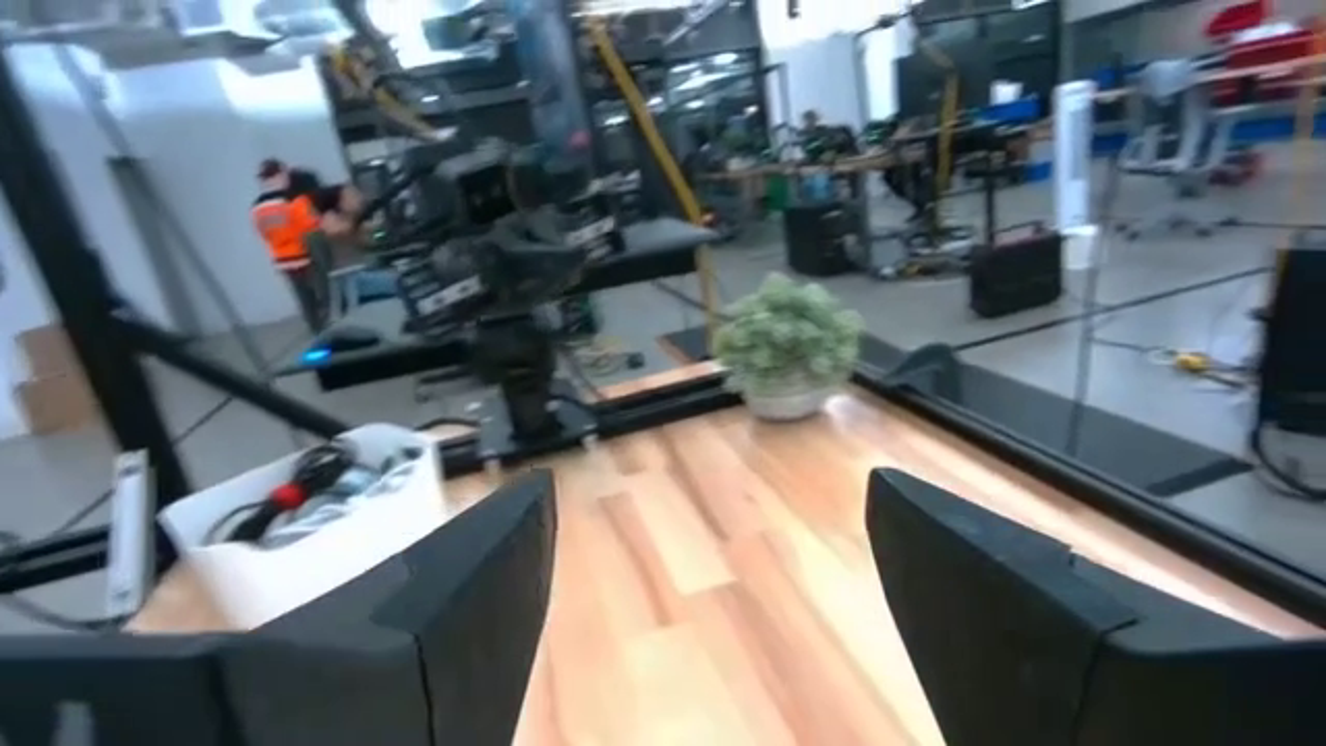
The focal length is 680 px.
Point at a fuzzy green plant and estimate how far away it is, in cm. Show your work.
Pixel: (790, 332)
Edge pixels: (726, 323), (853, 358)
Apparent span = √((853 - 726)² + (358 - 323)²) = 132 px
Actual span ≈ 13.0 cm
Distance from the camera = focal length × actual span / apparent span = 680 × 13.0 / 132 = 67.0 cm
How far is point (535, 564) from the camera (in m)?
0.091
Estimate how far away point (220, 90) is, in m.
4.476
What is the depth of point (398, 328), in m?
1.181
